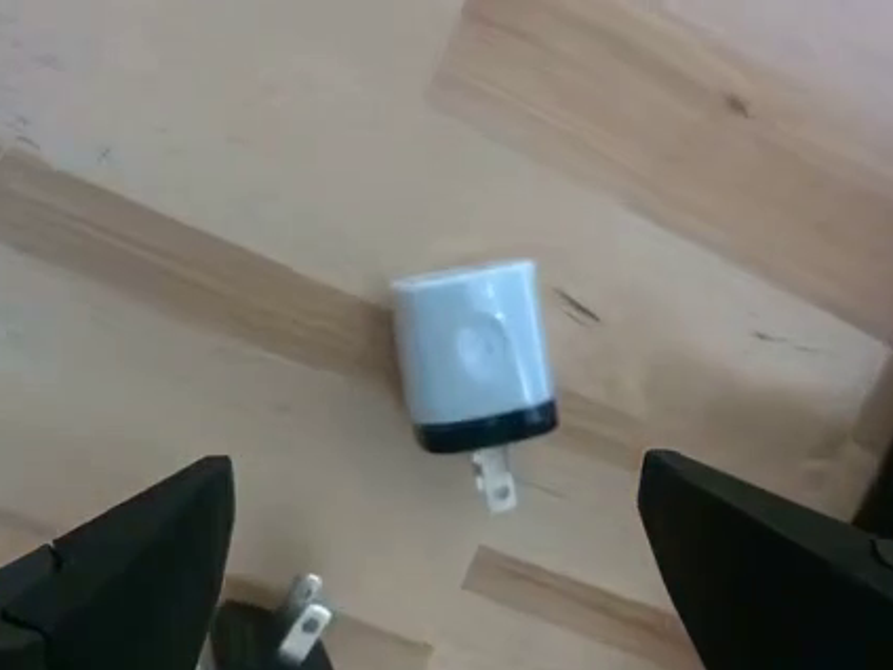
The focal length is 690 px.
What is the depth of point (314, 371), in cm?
15.7
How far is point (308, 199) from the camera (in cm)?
15.0
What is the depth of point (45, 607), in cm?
6.2
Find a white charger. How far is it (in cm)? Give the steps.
Location: (481, 401)
Endpoints: (405, 400), (551, 379)
Apparent span = √((551 − 405)² + (400 − 379)²) = 148 px
True span ≈ 3.1 cm
Distance from the camera = focal length × true span / apparent span = 690 × 3.1 / 148 = 14.5 cm
